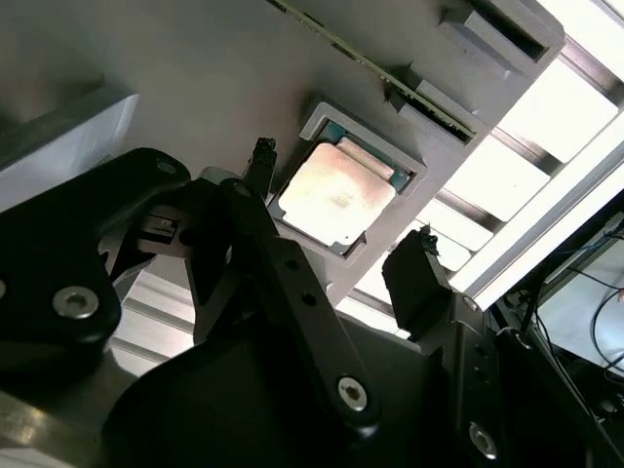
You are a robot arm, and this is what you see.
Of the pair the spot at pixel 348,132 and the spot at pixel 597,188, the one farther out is the spot at pixel 597,188.
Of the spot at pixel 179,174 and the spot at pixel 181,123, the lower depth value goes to the spot at pixel 179,174.
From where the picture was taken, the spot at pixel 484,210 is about 20.6 cm away.
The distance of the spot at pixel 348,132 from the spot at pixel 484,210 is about 9.2 cm.
